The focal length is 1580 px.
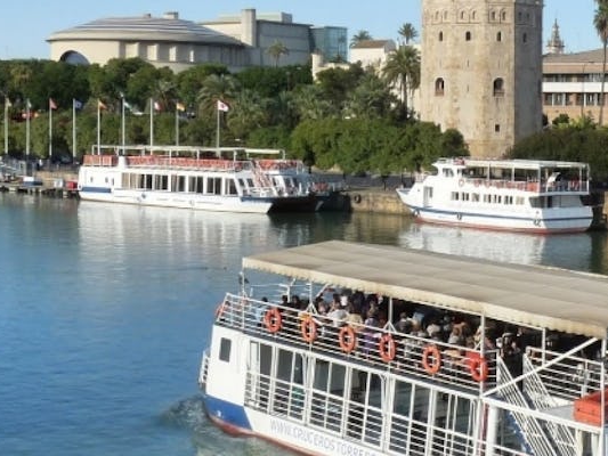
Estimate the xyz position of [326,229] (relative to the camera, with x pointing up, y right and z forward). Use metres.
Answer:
(-0.08, 1.09, 75.81)

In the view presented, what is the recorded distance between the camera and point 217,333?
2964cm

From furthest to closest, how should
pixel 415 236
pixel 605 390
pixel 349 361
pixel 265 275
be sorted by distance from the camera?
pixel 415 236 → pixel 265 275 → pixel 349 361 → pixel 605 390

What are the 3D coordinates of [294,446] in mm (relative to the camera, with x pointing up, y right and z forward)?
(-3863, -162, 28006)

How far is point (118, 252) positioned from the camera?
6294 centimetres

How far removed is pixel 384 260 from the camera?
2825 cm

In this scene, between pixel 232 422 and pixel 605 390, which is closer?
pixel 605 390

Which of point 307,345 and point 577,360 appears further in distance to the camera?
point 307,345

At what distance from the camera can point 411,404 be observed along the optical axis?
2537 centimetres

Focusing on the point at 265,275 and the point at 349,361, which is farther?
the point at 265,275

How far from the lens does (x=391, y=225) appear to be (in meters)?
80.0

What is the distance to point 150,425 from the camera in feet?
102

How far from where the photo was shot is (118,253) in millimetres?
62445

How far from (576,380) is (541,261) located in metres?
39.4

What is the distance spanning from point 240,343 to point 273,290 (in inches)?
630

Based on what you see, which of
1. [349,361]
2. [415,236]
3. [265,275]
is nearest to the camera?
[349,361]

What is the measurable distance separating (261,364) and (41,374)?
28.7ft

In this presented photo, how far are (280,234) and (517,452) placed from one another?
49708 mm

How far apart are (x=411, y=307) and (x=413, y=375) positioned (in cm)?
278

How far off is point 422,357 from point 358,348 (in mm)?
1563

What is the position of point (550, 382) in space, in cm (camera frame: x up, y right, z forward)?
(-232, 370, 2389)

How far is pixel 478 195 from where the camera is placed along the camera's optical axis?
7971 centimetres

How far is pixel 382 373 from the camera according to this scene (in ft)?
84.2
